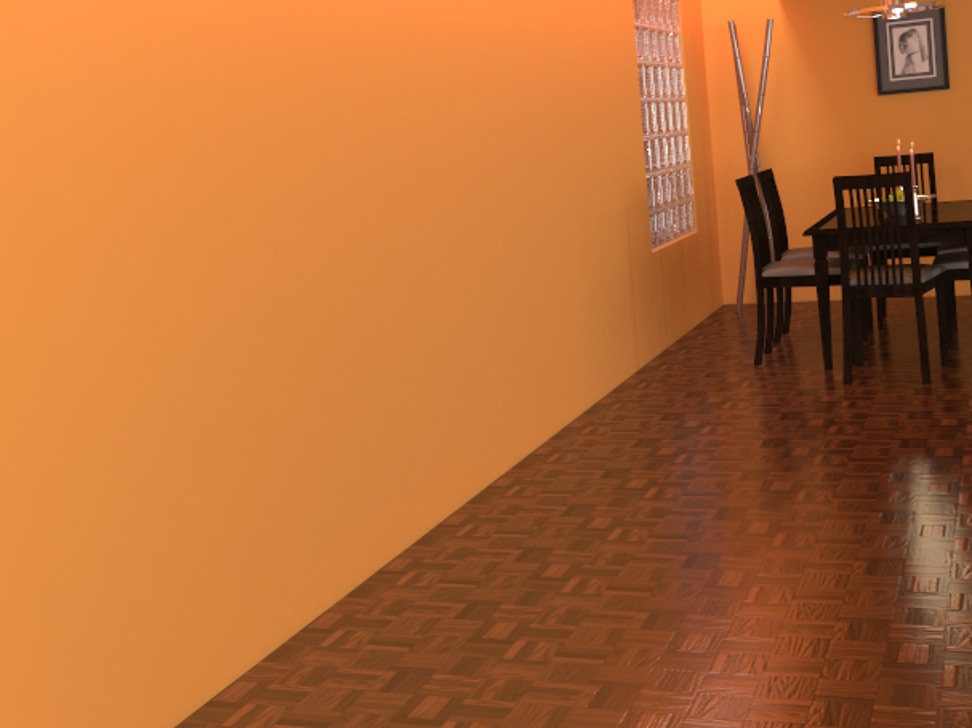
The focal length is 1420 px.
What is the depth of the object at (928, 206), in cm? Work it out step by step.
Endpoints: (854, 206), (938, 206)
Actual span ≈ 36.4 cm
Span in pixels = 938 − 854 = 84 px
Distance = focal length × actual span ÷ span in pixels = 1420 × 36.4 ÷ 84 = 615.3 cm
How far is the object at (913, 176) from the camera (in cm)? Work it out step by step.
Endpoints: (910, 141), (919, 218)
Actual span ≈ 32.0 cm
Span in pixels = √((919 − 910)² + (218 − 141)²) = 78 px
Distance = focal length × actual span ÷ span in pixels = 1420 × 32.0 ÷ 78 = 582.6 cm
